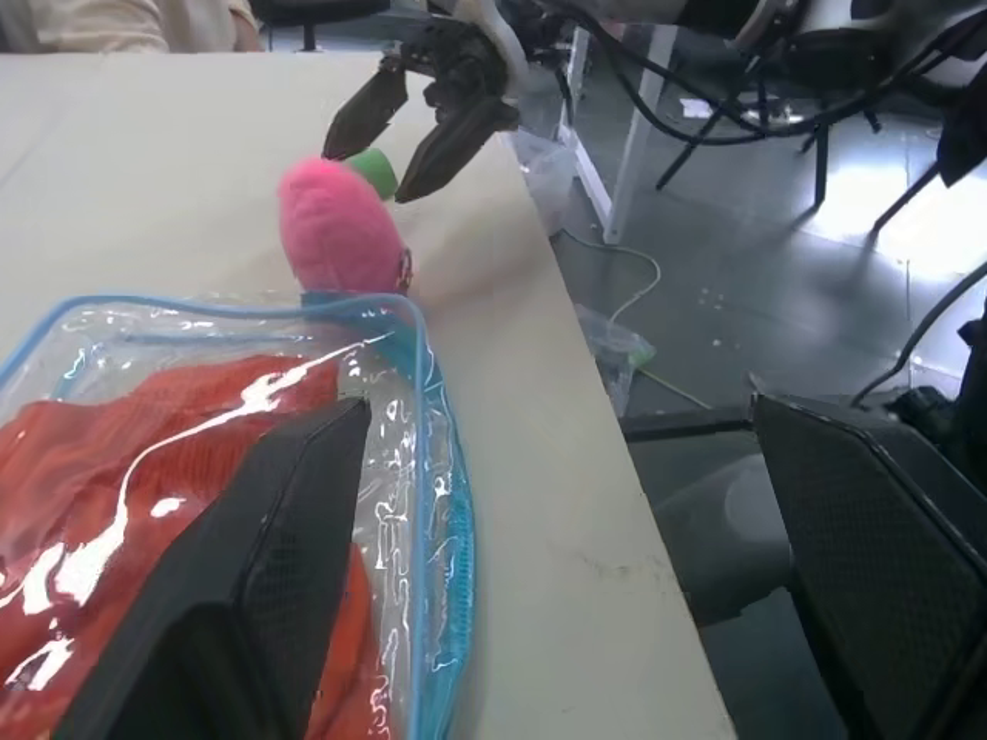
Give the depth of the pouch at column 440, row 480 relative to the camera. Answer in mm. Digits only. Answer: 277
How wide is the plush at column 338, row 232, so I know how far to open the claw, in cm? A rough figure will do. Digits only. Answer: 6
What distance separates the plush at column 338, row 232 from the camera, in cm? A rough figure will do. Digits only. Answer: 31
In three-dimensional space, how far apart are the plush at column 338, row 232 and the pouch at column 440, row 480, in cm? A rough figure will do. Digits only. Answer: 14
